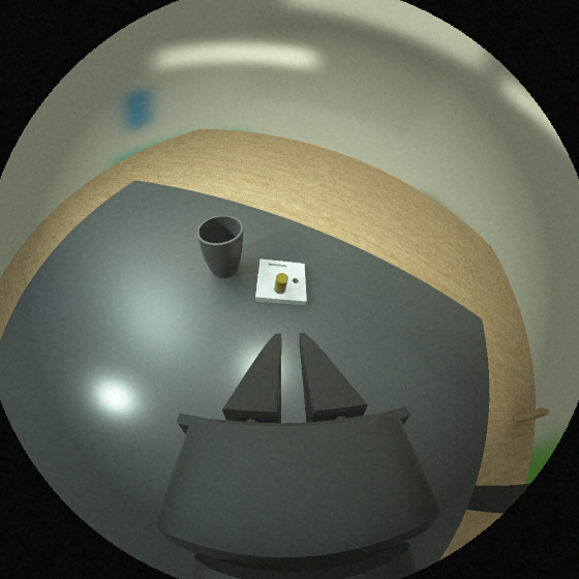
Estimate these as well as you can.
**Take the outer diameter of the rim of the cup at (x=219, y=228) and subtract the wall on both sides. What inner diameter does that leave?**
6.8 cm.

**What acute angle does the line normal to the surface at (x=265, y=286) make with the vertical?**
0 deg.

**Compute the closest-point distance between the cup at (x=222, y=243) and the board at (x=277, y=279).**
3.7 cm.

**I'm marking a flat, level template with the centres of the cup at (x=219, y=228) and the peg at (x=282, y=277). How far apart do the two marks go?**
11.8 cm.

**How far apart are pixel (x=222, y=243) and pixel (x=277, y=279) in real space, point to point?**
10.2 cm.

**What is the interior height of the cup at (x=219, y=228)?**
8.8 cm.

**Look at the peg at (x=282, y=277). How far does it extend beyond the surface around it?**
3.3 cm.

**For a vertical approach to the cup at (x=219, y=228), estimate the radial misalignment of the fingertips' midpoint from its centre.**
21.0 cm.

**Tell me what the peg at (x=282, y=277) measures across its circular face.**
2.0 cm.

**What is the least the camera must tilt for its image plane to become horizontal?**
35 deg.

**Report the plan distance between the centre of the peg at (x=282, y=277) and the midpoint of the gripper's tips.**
13.5 cm.

